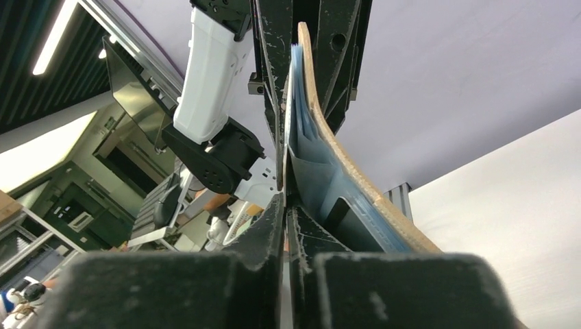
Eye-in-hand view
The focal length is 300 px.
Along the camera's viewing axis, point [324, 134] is 11.2 centimetres out.
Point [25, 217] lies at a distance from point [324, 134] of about 386.6 centimetres.
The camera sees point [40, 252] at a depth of 286.3 centimetres.
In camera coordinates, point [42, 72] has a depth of 302.3 centimetres.
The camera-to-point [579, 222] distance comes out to 39.5 centimetres.
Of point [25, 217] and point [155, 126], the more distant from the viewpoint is point [25, 217].
